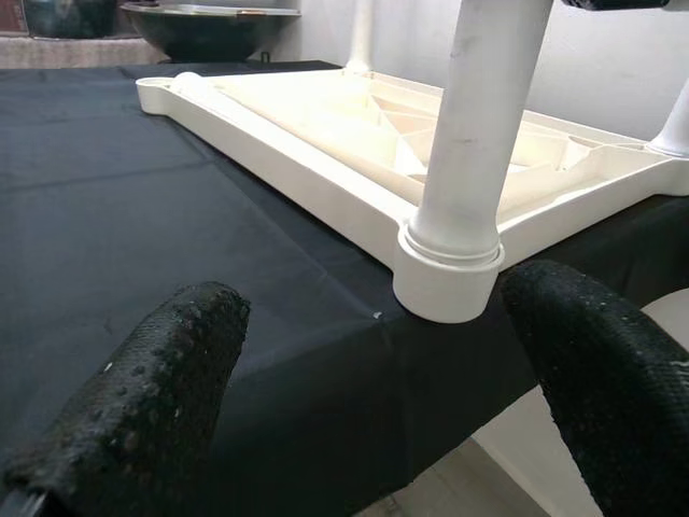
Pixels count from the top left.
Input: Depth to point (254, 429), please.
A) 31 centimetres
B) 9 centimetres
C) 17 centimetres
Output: C
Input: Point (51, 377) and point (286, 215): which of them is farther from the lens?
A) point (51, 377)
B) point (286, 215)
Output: B
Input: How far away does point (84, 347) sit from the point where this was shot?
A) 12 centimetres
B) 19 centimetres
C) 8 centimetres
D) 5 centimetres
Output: B
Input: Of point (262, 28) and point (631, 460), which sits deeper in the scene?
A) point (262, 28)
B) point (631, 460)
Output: A
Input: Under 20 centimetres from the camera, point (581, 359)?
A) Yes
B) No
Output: A
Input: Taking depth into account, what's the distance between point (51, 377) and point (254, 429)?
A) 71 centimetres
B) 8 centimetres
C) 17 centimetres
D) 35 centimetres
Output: B
